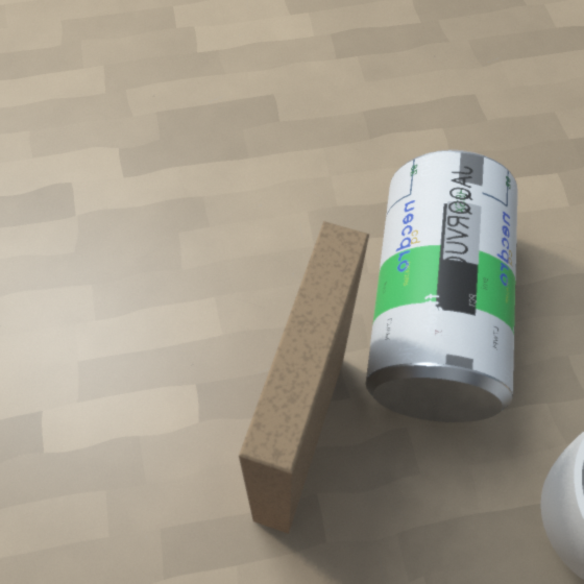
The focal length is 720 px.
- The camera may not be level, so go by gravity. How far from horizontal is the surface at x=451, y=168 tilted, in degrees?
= 11
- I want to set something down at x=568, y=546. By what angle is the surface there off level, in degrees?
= 86
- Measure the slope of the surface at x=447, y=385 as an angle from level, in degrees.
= 90
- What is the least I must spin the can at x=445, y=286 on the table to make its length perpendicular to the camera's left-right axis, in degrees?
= 8
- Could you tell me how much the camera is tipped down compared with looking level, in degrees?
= 63
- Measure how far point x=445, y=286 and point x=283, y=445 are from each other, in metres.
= 0.13
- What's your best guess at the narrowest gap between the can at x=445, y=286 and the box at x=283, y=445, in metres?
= 0.01
